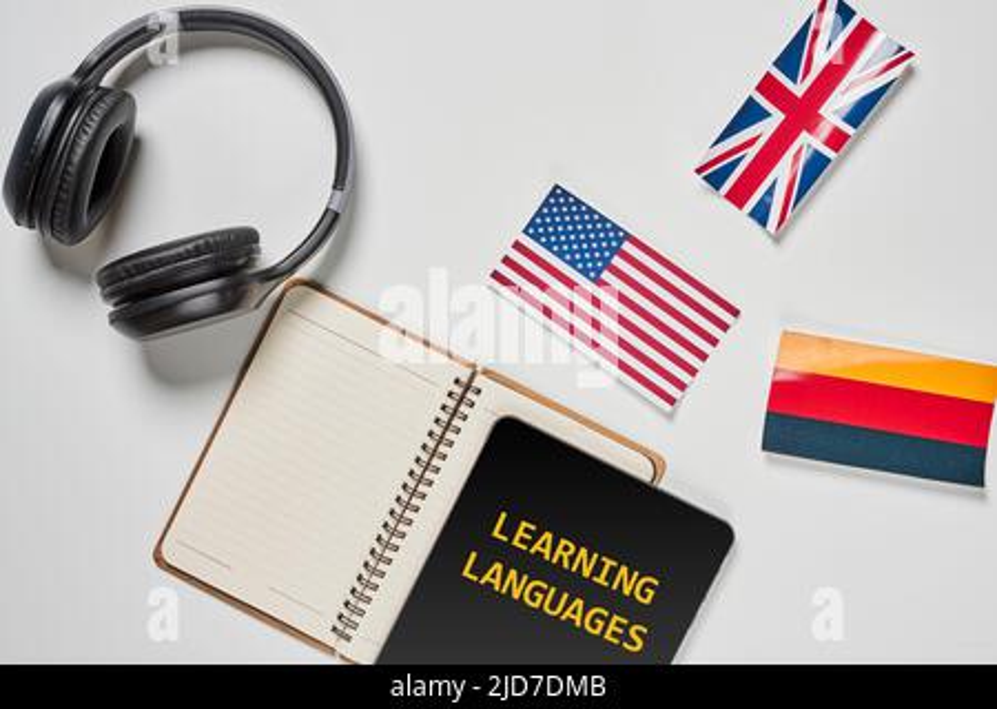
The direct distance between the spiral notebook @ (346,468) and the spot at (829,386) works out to 24cm.
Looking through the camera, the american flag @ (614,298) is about 73cm away.
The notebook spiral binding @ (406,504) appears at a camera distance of 73cm.
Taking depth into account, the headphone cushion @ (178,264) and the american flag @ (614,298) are 21cm apart.
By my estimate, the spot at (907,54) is 73cm from the camera.
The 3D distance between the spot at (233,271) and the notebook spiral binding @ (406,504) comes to 14cm.
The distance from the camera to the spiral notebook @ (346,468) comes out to 73cm.
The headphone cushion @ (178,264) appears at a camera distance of 67cm.
